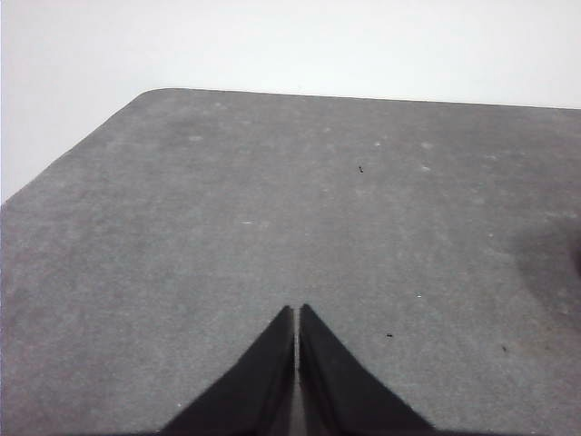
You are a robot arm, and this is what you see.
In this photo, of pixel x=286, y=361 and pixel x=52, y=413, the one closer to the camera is pixel x=286, y=361.
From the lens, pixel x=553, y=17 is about 61.9 centimetres away.
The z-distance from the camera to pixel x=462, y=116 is 63.7 centimetres.
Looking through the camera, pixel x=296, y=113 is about 62.4 centimetres away.
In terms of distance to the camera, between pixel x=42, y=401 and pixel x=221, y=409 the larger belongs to pixel x=42, y=401.
